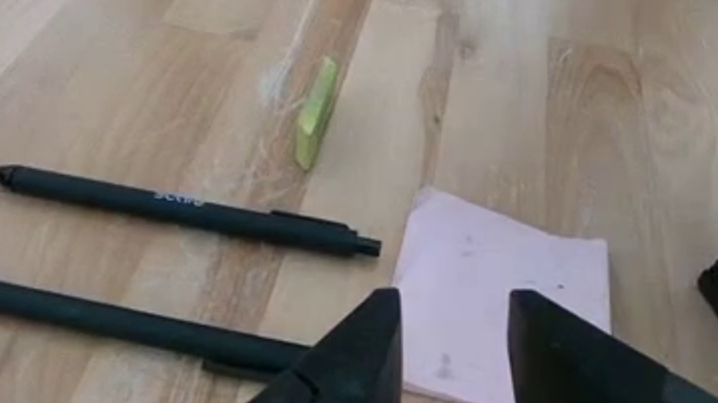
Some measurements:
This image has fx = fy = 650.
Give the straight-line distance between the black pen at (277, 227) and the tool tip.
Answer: 0.131 m
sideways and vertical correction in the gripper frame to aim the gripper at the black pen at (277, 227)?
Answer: 0.050 m left and 0.033 m down
